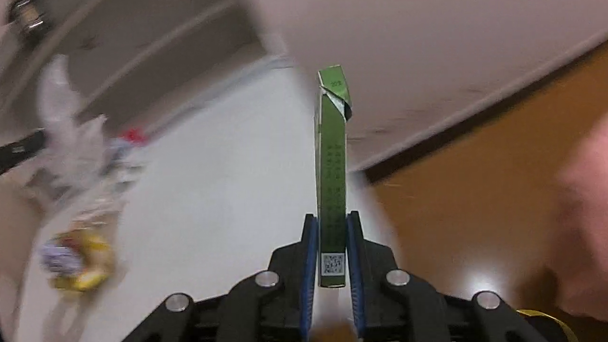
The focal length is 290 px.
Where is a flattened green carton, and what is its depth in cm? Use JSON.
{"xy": [331, 174], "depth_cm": 11.3}
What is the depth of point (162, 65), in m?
0.549
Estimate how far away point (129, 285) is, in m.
0.227
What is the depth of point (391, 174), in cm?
103.1
